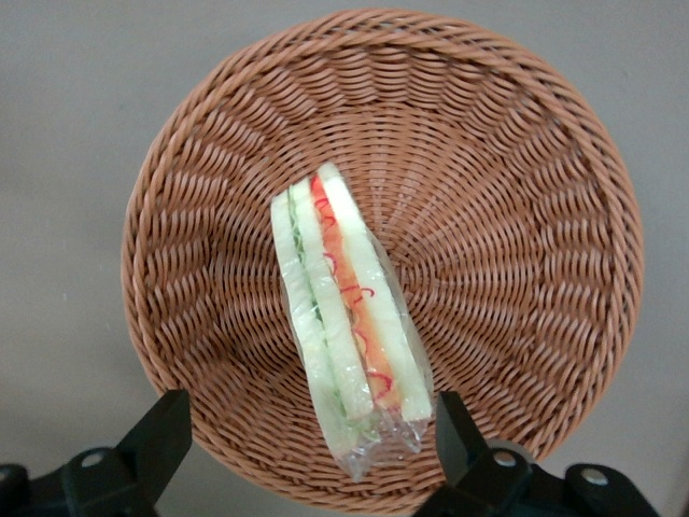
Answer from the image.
1. Would pulling the basket @ 518,214 to the left bring it closer to the centre of the photo?
[a] yes
[b] no
[a]
2. To get the basket @ 518,214 out of the picture by the longest sideways route, do I slide it right or left?
[a] right
[b] left
[b]
